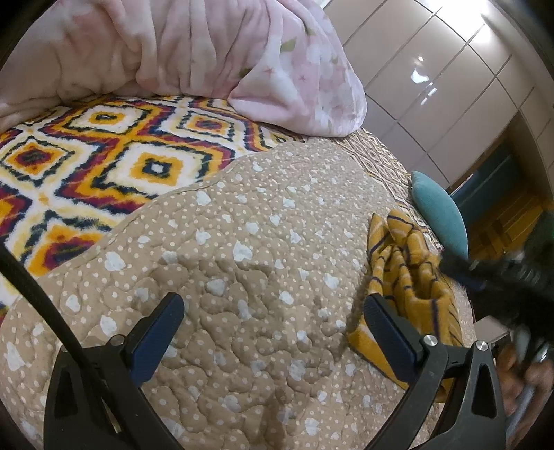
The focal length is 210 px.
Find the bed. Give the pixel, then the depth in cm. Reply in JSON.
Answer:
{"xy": [260, 242], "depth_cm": 18.4}

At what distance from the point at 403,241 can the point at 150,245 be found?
288mm

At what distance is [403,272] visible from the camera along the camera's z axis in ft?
0.708

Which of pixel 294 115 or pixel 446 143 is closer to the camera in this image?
pixel 294 115

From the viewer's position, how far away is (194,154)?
21.1 centimetres

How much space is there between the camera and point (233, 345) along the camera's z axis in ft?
0.391

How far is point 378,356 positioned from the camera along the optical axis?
0.152 meters

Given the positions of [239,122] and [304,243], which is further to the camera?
[239,122]

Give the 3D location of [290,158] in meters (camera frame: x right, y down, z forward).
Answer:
(0.026, -0.112, 0.311)

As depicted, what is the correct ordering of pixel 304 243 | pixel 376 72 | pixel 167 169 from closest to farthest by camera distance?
pixel 167 169
pixel 304 243
pixel 376 72

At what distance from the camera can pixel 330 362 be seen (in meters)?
0.148

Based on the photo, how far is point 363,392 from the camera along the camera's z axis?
0.465 ft

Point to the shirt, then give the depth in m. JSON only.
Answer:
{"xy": [409, 277], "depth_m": 0.208}

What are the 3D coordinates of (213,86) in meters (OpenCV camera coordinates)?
(-0.107, -0.261, 0.303)

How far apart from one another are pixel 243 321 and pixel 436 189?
91.1 cm

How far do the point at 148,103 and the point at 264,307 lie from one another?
308 millimetres

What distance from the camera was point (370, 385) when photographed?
0.491ft

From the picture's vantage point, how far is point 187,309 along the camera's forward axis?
11.7 centimetres

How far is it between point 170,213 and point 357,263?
0.703 ft
